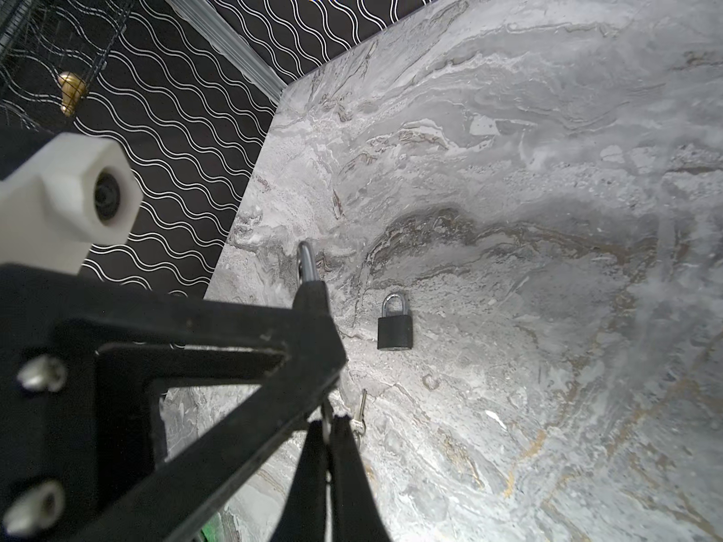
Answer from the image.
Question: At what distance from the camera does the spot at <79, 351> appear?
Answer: 0.061 meters

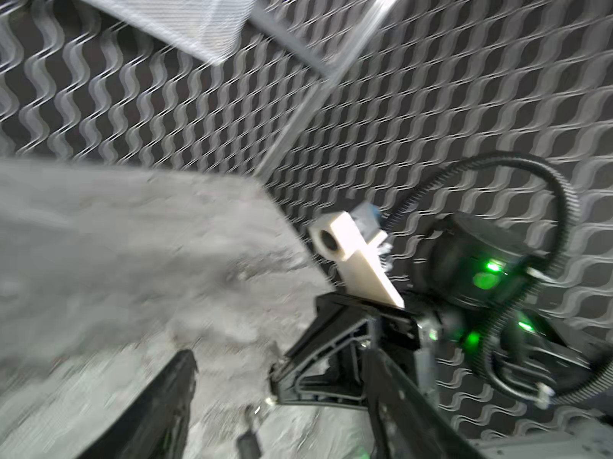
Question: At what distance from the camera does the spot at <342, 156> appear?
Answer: 0.774 meters

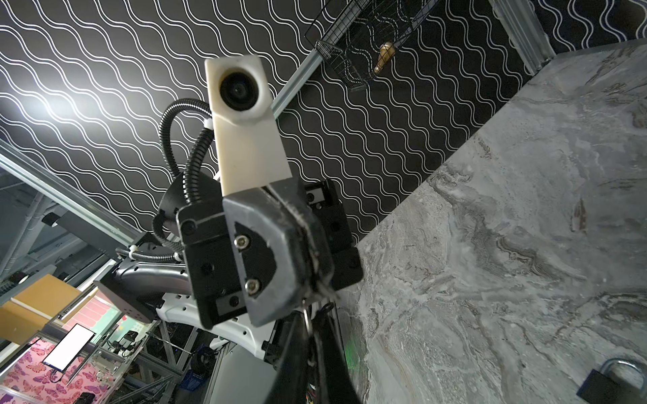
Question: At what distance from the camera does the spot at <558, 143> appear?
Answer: 0.372 meters

